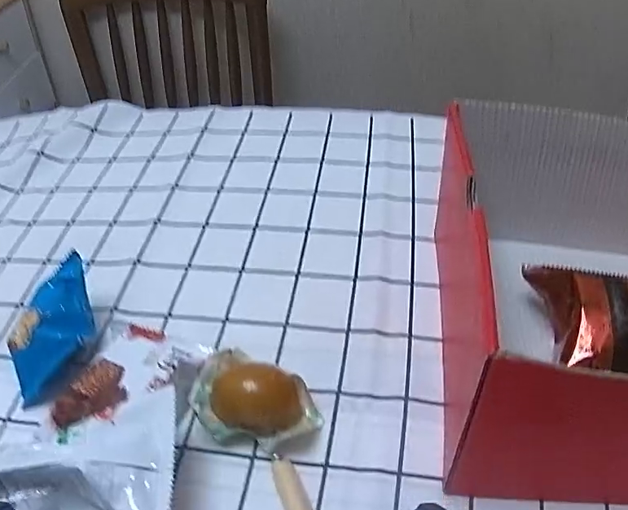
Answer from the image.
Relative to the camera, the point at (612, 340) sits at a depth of 29.7 cm.
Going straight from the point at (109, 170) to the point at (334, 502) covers 36.8 cm.
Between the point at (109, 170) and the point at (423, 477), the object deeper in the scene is the point at (109, 170).
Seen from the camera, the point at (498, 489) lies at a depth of 27.4 cm.
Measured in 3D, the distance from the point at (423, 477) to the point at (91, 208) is 34.1 cm.
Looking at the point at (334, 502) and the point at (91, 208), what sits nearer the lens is the point at (334, 502).
